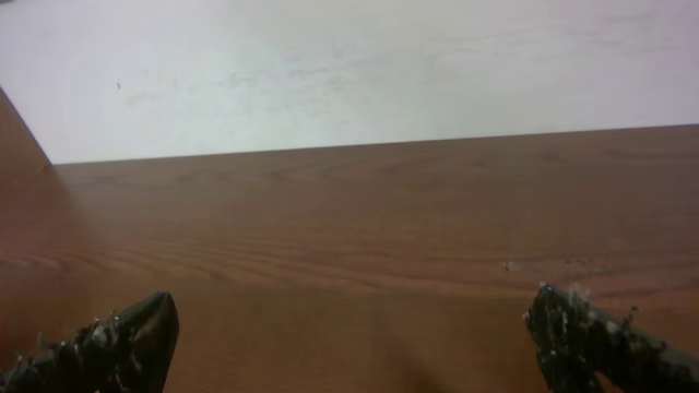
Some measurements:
The estimated depth of the spot at (x=273, y=123) from the camera is 68.8 cm.
Between the spot at (x=250, y=120) and the spot at (x=559, y=211), the object deeper in the scene is the spot at (x=250, y=120).
Looking through the camera, the spot at (x=638, y=367) is about 6.1 cm away.
The spot at (x=246, y=195) and the spot at (x=250, y=120) sit about 22.0 cm from each other.
